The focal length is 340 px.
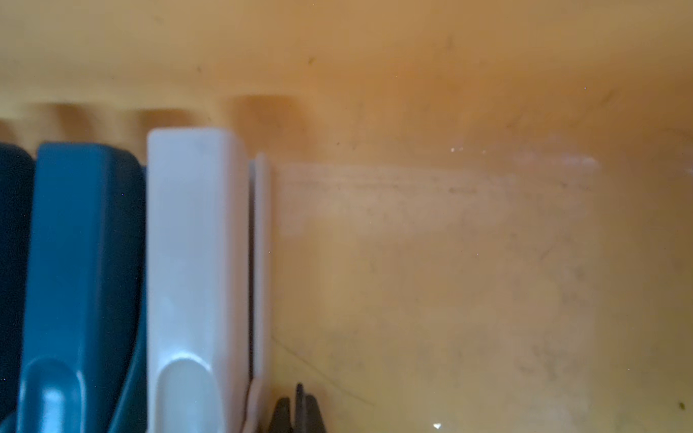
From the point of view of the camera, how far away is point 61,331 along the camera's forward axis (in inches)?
2.96

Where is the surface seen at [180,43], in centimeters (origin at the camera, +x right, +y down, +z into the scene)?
(-3.7, -3.6, 7.3)

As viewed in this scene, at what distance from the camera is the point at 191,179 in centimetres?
7.2

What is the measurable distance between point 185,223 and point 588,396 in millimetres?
125

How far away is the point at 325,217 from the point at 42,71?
8.6 cm

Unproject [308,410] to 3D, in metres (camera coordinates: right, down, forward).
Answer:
(-0.010, 0.045, 0.084)

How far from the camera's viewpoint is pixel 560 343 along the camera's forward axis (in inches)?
4.42

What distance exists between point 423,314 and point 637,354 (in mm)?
63

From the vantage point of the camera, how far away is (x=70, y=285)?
0.248 feet

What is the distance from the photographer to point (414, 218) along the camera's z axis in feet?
0.363

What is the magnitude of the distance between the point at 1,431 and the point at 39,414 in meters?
0.014

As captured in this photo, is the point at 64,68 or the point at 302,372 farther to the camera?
the point at 302,372

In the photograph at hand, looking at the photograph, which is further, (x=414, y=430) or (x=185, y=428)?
(x=414, y=430)

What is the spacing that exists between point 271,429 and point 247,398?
1.3 cm

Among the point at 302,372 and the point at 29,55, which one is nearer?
the point at 29,55

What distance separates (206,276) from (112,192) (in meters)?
0.034

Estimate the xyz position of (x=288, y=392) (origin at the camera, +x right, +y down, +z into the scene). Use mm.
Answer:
(-19, 53, 108)

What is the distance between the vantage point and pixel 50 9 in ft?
0.201

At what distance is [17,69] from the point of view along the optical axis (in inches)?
3.10

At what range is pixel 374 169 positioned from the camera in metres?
0.110

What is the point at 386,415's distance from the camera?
0.110 meters
